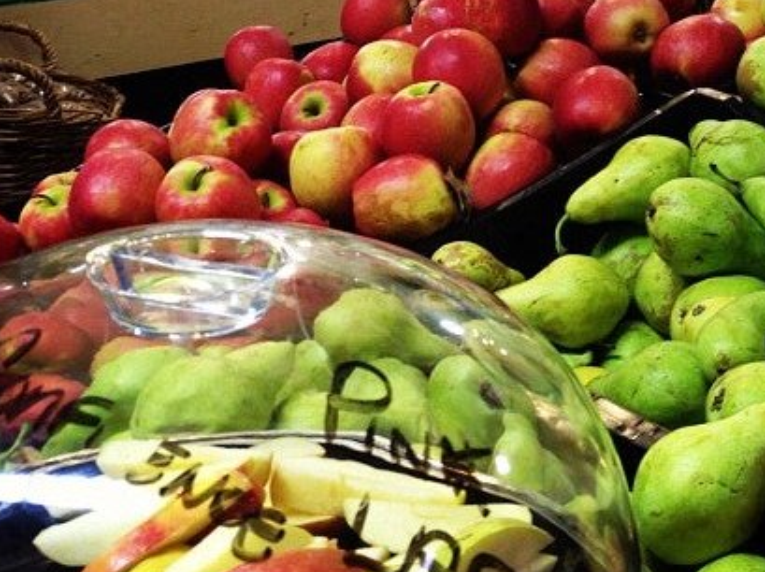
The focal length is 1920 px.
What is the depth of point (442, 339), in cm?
85.0
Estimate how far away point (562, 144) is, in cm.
135.0
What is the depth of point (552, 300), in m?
1.11
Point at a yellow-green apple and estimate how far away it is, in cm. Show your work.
Location: (404, 199)
Edge pixels: (354, 208), (453, 191)
Size in the image = √((453 − 354)² + (208 − 191)²) = 100 px
Real size ≈ 6.5 cm
Distance from the camera = focal length × real size / size in the image = 1920 × 6.5 / 100 = 124.8 cm
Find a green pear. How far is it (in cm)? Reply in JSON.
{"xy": [709, 483], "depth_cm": 91.5}
